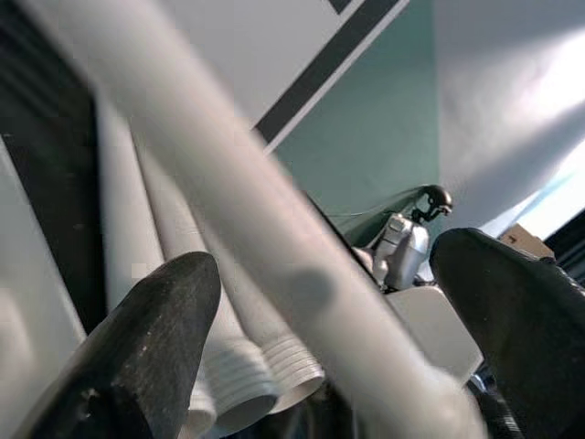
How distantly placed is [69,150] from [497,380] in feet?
0.992

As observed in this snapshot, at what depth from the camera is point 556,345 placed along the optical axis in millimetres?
63

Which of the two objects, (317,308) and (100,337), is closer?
(100,337)

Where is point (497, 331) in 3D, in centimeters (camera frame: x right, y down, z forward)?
(4.2, 2.3, 7.8)

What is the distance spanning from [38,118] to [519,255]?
32.7cm

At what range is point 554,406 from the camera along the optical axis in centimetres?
6.3

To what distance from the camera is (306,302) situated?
0.312 feet

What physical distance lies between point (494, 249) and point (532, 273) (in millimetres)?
12

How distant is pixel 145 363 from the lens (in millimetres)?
62

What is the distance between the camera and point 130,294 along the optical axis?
76 millimetres

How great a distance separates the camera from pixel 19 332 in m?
0.139

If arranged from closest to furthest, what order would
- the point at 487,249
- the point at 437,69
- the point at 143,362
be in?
the point at 143,362 → the point at 487,249 → the point at 437,69

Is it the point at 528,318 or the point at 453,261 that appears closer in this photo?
the point at 528,318

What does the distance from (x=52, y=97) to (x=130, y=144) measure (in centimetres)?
8.9

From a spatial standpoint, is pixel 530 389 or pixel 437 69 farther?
pixel 437 69

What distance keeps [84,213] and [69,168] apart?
48mm

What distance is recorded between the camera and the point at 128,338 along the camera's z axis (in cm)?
6.2

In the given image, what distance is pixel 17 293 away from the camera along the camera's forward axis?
146mm

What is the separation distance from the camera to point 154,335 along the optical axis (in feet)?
0.215

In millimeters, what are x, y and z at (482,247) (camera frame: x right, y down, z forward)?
(43, 6, 87)

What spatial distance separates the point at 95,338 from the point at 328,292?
0.053m

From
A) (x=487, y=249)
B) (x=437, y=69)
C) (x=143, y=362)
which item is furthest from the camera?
(x=437, y=69)

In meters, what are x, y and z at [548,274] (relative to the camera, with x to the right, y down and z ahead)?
(0.048, 0.010, 0.070)
